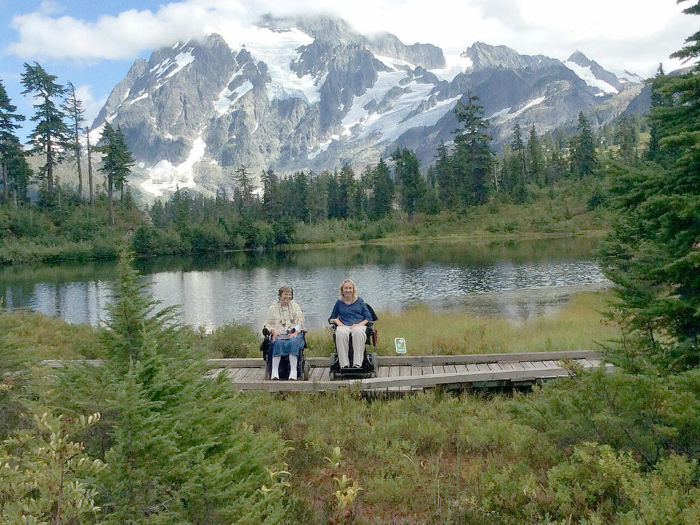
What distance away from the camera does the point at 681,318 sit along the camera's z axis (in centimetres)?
518

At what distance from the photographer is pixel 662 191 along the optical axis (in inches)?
211

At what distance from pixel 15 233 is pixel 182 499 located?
66.8 m

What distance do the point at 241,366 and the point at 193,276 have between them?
36.0 m

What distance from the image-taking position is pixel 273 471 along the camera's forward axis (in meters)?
4.19

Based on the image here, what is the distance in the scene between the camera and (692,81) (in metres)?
5.34

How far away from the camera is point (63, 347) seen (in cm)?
1221

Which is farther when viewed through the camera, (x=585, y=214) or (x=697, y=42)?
(x=585, y=214)

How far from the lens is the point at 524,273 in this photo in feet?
110

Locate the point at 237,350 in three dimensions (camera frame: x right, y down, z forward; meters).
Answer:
(-2.58, 2.01, 11.16)

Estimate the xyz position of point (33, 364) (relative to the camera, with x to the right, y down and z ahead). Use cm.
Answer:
(-394, 127, 607)

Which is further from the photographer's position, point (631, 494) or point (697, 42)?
point (697, 42)

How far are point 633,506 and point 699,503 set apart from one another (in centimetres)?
54

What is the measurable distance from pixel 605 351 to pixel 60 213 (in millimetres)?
69642

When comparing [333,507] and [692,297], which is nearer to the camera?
[333,507]

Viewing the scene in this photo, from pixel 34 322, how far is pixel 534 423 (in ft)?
56.1

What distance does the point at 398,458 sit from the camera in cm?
503

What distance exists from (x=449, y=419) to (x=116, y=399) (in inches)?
168

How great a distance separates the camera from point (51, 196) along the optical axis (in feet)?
206

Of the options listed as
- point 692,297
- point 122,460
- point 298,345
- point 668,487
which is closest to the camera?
point 122,460

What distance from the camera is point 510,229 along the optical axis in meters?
71.4

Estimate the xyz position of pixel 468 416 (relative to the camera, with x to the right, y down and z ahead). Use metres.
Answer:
(1.53, 1.99, 6.29)

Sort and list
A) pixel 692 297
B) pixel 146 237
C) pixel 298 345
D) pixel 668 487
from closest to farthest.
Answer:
1. pixel 668 487
2. pixel 692 297
3. pixel 298 345
4. pixel 146 237
